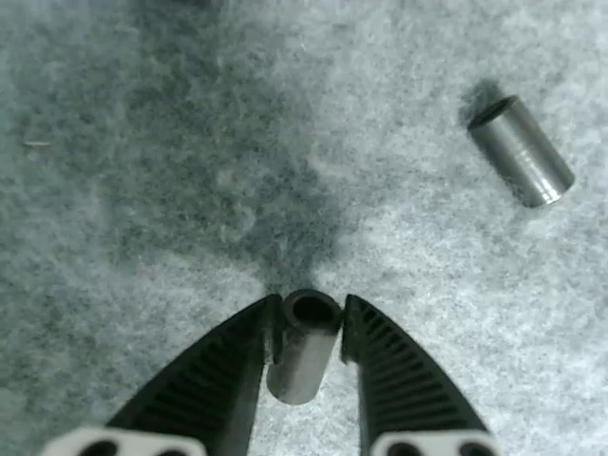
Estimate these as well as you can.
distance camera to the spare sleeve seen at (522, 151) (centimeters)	14
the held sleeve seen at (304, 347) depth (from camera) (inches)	5
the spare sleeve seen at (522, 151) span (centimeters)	4
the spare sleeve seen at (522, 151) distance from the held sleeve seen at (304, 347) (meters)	0.09
